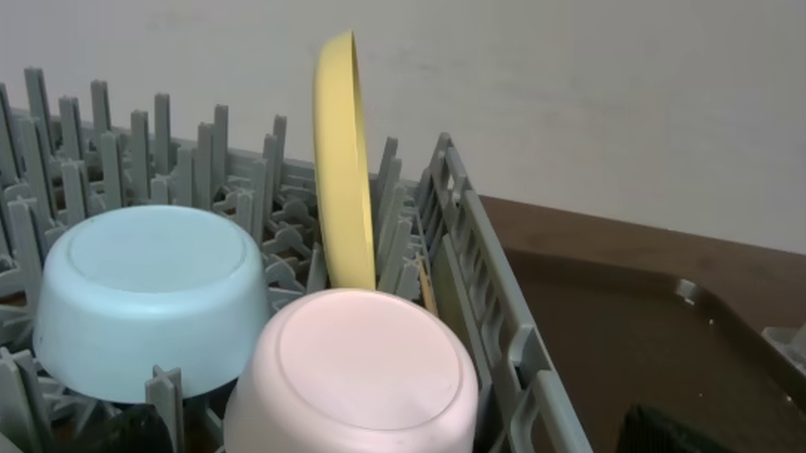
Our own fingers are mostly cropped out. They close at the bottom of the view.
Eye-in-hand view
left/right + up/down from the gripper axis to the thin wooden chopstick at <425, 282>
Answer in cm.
3.1 cm to the right, 12.0 cm down
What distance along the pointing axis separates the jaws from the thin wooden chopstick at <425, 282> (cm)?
~28.0 cm
